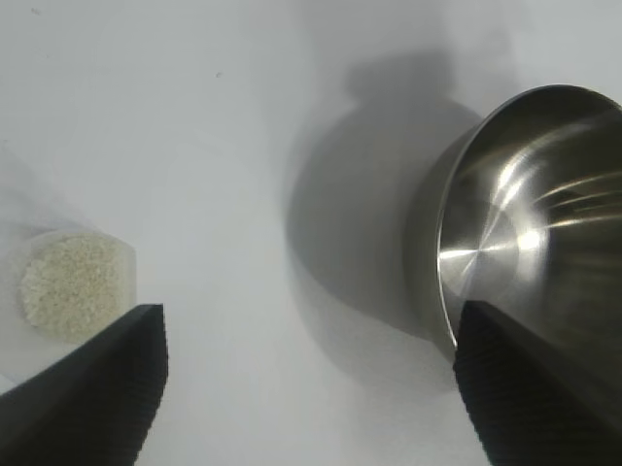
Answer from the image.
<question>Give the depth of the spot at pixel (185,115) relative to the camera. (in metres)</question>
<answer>About 0.315 metres from the camera.</answer>
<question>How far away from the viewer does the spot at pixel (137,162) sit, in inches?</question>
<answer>Roughly 12.0 inches.</answer>
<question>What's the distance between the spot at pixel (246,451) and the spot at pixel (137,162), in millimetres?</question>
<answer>Roughly 195 millimetres in a straight line.</answer>
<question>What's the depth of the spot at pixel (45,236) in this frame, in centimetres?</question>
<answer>It's 28.3 centimetres away.</answer>
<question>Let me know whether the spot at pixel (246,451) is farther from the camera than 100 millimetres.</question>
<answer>Yes</answer>
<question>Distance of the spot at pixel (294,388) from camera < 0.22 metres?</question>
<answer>No</answer>
